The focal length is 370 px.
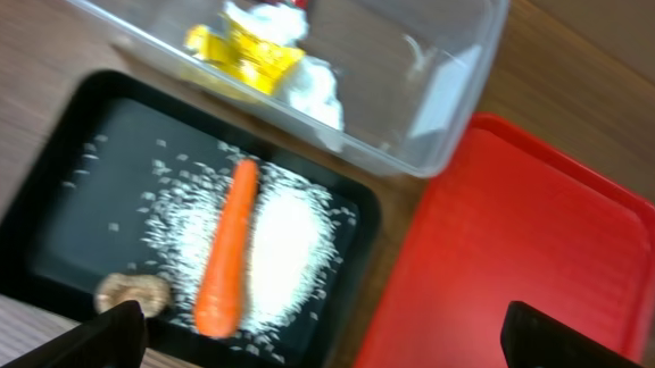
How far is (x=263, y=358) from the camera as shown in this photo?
329 mm

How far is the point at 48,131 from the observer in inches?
12.32

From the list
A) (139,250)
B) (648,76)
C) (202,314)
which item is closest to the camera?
(202,314)

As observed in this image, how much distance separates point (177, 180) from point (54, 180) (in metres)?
0.10

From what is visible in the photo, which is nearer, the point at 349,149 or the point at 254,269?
the point at 349,149

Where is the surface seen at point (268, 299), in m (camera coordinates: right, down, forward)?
(-0.053, 0.105, 0.332)

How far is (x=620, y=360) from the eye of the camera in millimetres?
64

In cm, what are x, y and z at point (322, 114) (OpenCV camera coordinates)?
(-0.5, -6.2, 33.1)

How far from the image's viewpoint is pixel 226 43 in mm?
272

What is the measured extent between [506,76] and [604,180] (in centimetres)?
16.0

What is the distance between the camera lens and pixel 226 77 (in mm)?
257

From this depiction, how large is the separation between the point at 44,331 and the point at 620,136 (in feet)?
2.06

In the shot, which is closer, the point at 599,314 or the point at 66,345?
the point at 66,345

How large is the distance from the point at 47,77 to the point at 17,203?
117 mm

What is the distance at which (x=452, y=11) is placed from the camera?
0.34 metres

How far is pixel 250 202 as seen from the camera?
32.3 cm

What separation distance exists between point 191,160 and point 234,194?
2.14 inches

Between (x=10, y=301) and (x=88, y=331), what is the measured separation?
1.014 feet

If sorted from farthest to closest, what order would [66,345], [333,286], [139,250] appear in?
[333,286], [139,250], [66,345]

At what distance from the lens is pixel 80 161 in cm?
31.4

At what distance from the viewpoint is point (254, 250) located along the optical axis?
1.093ft

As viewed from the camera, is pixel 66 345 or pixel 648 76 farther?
pixel 648 76

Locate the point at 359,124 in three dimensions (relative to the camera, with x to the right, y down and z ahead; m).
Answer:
(0.032, -0.060, 0.372)
